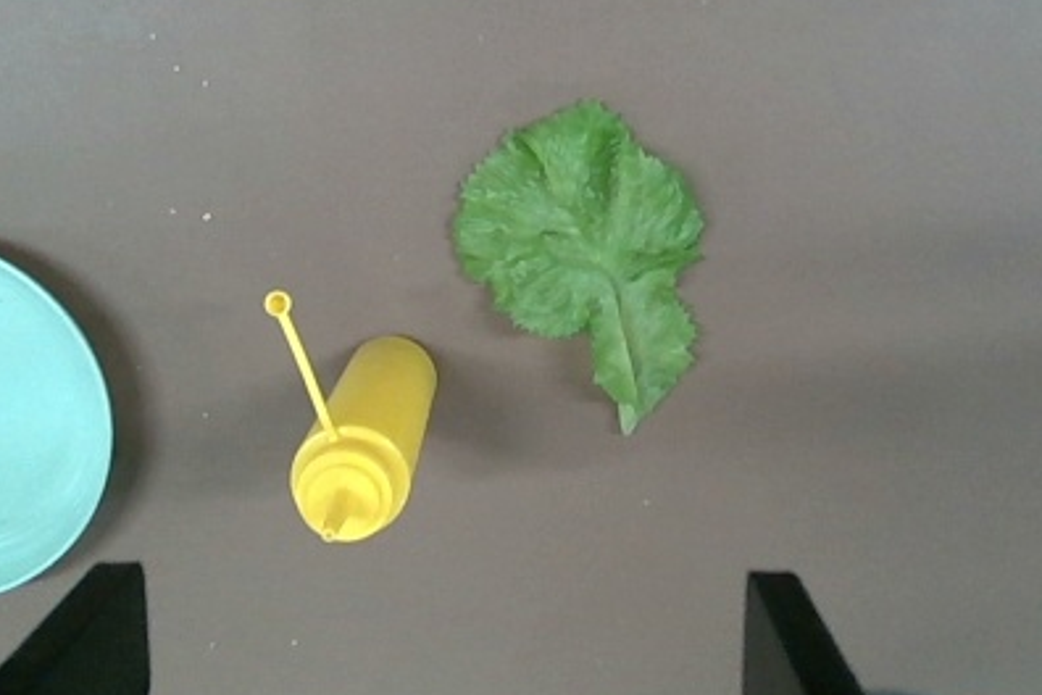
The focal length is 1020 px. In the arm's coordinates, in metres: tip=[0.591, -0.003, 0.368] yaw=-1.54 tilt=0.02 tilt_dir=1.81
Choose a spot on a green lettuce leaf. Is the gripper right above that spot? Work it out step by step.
Green lettuce leaf: at (577, 225)
Going straight down, the gripper lands at: (506, 255)
Error right in the image ≈ 0.037 m
Error up in the image ≈ 0.016 m
Image right, in the arm's axes = (cos(yaw), sin(yaw)) = (cos(-1.54), sin(-1.54)) = (0.031, -1.000)
Image up, in the arm's axes = (-sin(yaw), cos(yaw)) = (1.000, 0.031)
Move = error right × image right + error up × image up = 0.037 × (0.031, -1.000) + 0.016 × (1.000, 0.031) = (0.017, -0.037) m
New position = tip + move = (0.591, -0.003) + (0.017, -0.037) = (0.608, -0.040) m
Length of the move = √(0.017² + (-0.037)²) = 0.041 m
Lined up (within 0.02 m)? 0.041 ≥ 0.02, so no
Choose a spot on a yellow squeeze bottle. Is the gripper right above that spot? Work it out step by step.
Yellow squeeze bottle: at (353, 467)
Going straight down, the gripper lands at: (506, 255)
Error right in the image ≈ -0.057 m
Error up in the image ≈ -0.061 m
Image right, in the arm's axes = (cos(yaw), sin(yaw)) = (cos(-1.54), sin(-1.54)) = (0.031, -1.000)
Image up, in the arm's axes = (-sin(yaw), cos(yaw)) = (1.000, 0.031)
Move = error right × image right + error up × image up = -0.057 × (0.031, -1.000) + (-0.061) × (1.000, 0.031) = (-0.063, 0.055) m
New position = tip + move = (0.591, -0.003) + (-0.063, 0.055) = (0.528, 0.052) m
Length of the move = √((-0.063)² + 0.055²) = 0.084 m
Lined up (within 0.02 m)? 0.084 ≥ 0.02, so no
